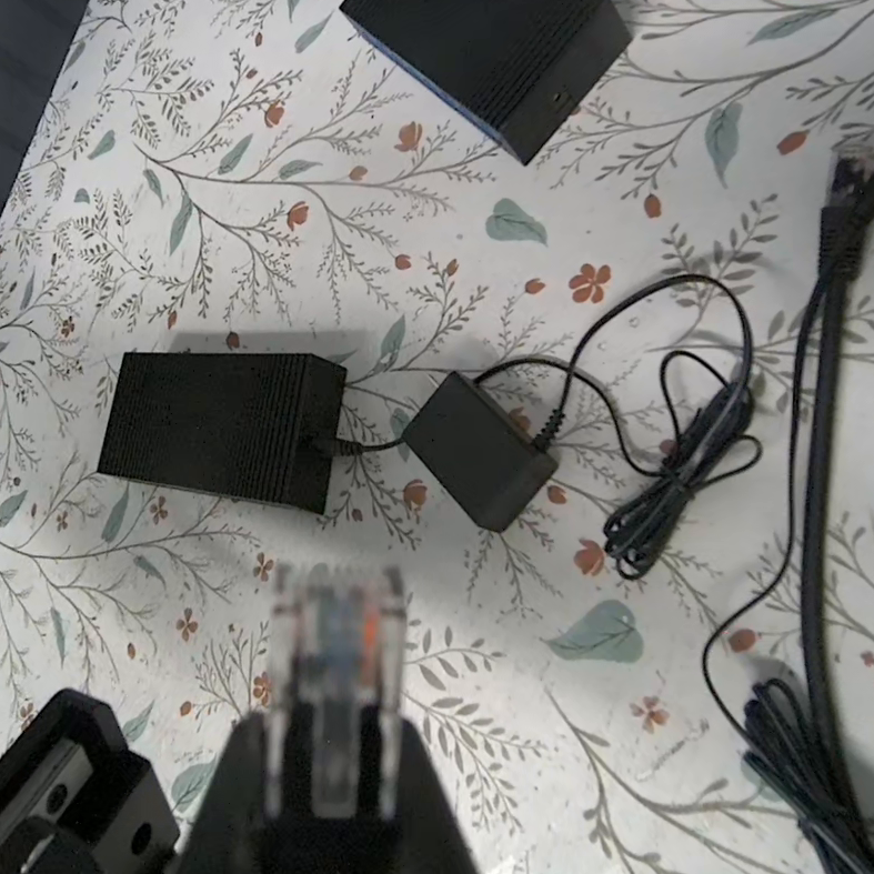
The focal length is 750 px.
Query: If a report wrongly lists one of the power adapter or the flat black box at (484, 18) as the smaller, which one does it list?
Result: The flat black box.
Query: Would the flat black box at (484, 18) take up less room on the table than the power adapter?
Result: No.
